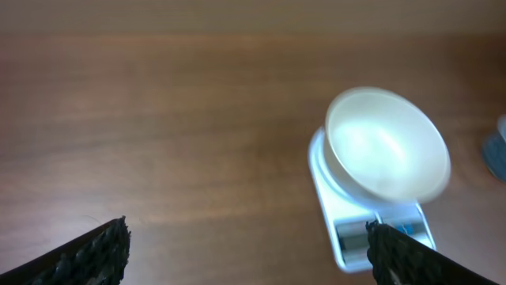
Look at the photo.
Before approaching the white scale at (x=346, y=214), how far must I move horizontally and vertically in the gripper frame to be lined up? Right by 0.133 meters, down by 0.179 meters
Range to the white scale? 0.363 meters
